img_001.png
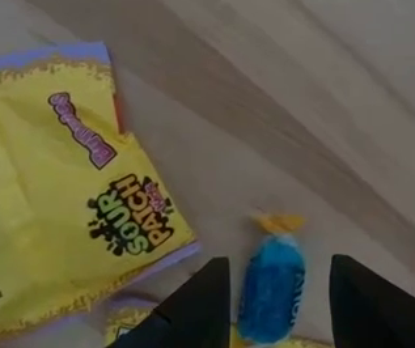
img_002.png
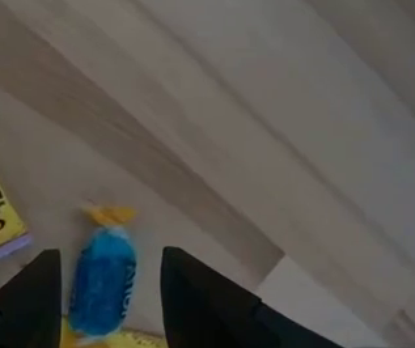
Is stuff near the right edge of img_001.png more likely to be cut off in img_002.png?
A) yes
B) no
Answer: B
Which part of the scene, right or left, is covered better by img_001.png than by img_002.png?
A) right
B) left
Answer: B
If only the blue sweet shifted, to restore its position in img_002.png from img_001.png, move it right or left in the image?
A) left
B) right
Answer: A
